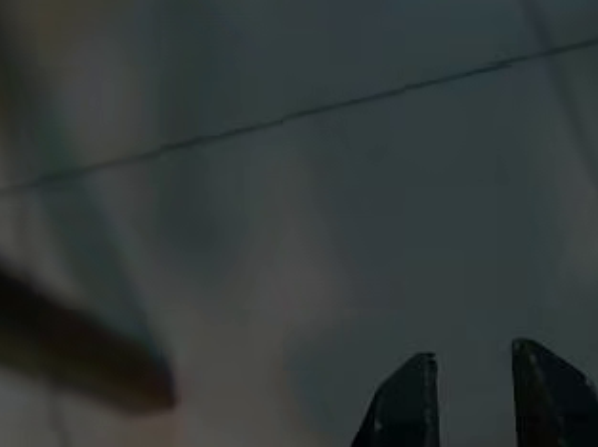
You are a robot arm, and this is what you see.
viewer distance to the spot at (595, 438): 7.9 cm
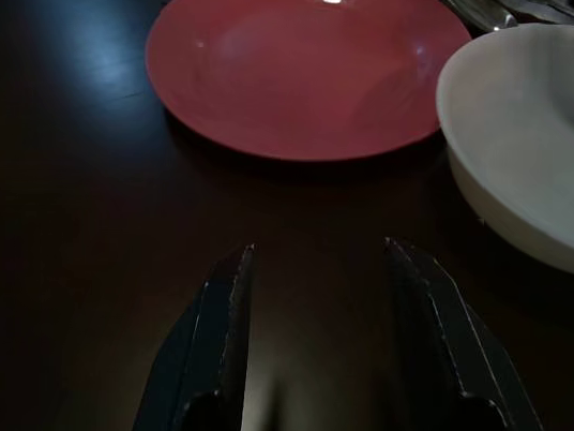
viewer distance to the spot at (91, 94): 26.4 cm
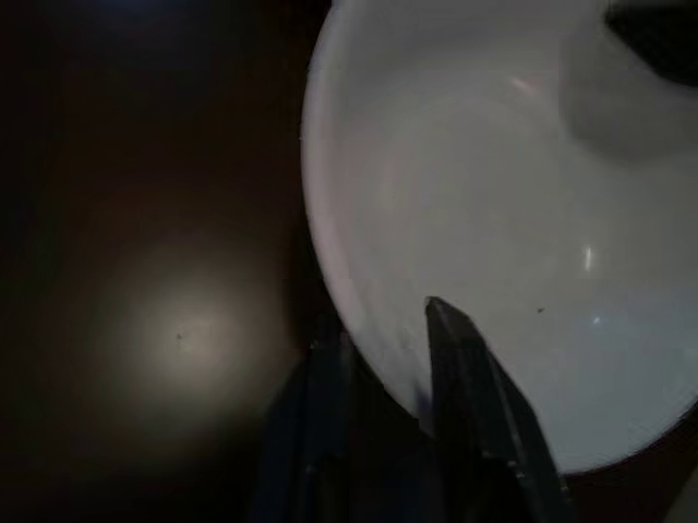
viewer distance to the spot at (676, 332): 14.1 cm
